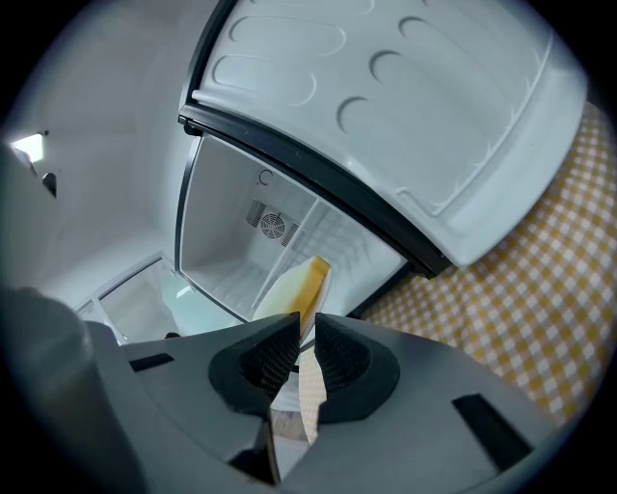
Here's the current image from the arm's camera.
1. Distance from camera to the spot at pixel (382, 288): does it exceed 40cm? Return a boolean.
false
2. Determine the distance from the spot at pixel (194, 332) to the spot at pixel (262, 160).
174.2cm
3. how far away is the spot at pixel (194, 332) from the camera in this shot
110.4cm
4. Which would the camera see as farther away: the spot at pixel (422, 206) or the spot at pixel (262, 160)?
the spot at pixel (262, 160)
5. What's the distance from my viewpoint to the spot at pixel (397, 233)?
15.7cm
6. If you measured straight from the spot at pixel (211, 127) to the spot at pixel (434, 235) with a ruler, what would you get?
30.5cm
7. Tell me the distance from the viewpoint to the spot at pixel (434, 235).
13.8cm
